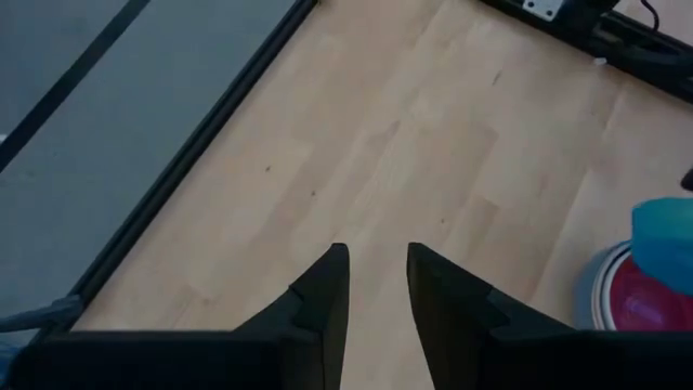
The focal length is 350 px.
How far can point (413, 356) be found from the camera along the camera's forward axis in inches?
16.80

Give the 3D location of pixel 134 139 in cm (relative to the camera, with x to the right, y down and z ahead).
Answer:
(-83.5, -23.1, 135.5)

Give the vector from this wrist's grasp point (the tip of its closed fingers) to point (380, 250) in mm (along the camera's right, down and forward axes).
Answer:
(31, 49, 350)

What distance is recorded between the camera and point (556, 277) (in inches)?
18.04

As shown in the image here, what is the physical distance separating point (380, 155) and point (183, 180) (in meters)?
0.273

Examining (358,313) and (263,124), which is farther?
(263,124)

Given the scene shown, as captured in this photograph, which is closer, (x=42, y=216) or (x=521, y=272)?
(x=521, y=272)

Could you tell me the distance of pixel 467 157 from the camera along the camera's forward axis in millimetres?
499

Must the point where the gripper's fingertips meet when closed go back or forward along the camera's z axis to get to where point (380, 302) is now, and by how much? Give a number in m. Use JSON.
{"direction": "forward", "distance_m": 0.333}

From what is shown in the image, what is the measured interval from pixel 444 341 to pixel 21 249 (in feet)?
5.421

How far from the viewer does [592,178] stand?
497mm

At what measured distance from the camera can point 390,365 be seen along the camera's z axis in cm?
42.3

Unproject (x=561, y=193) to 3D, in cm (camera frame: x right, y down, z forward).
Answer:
(29.9, -0.7, 49.0)

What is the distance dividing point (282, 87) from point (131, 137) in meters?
1.129

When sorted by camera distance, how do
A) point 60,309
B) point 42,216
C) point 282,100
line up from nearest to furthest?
point 60,309, point 282,100, point 42,216

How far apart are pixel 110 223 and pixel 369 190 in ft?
3.896

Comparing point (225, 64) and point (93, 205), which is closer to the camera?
point (93, 205)

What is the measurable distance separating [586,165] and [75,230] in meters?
1.533

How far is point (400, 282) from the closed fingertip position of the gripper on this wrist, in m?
0.356

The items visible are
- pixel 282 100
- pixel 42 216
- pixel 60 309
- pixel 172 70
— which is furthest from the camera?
pixel 172 70

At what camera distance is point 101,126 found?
4.473 ft

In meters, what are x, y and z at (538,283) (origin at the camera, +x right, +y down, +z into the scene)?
(0.248, 0.111, 0.456)

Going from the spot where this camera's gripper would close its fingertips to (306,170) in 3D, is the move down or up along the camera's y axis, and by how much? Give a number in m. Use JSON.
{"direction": "up", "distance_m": 0.058}

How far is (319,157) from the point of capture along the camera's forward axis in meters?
0.491

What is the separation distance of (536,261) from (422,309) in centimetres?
44.0

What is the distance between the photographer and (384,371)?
422 millimetres

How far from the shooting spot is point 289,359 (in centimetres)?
3.9
